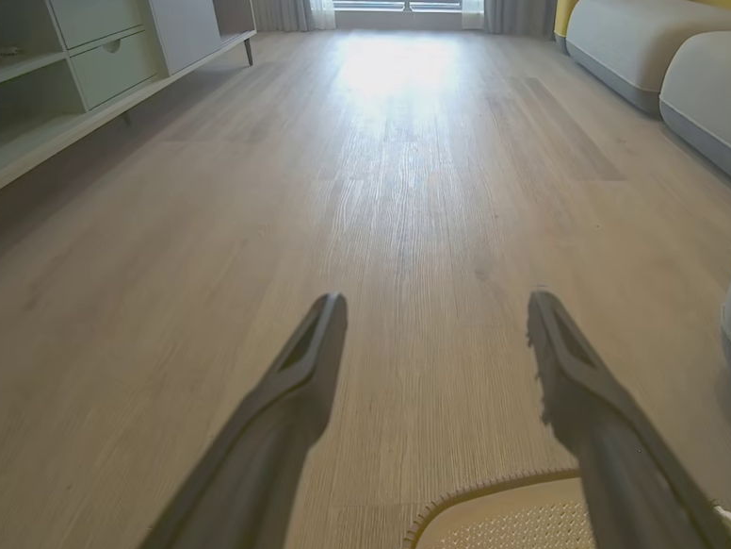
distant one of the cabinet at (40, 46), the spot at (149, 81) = The spot at (149, 81).
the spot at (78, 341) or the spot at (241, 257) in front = The spot at (78, 341).
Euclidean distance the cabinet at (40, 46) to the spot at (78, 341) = 0.735 meters.
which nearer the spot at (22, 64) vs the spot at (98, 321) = The spot at (98, 321).
